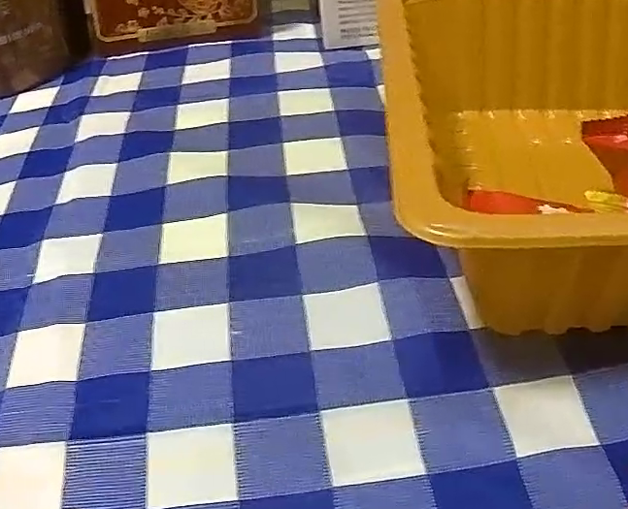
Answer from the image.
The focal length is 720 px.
[request] What's the depth to the spot at pixel (148, 304)? Measure in metres.
[reply] 0.267
[request] Are the camera and the spot at pixel (57, 439) separated by more than 0.3 metres? (Y/N)
[reply] N
[request] Checking: how far is the spot at pixel (391, 152) from my camera right now? Measure in metres.
[reply] 0.213
[request] Compute the norm of the vector from the spot at pixel (357, 289) to the spot at pixel (391, 152). Measure in metres.
[reply] 0.068
[request] Report the depth value at the spot at pixel (357, 289). Measure in metres.
[reply] 0.265
[request] the spot at pixel (200, 90) further than 0.61 metres from cam
(Y/N)
[reply] N
[request] Let me know the depth of the spot at pixel (5, 496). Measure in metres.
[reply] 0.203
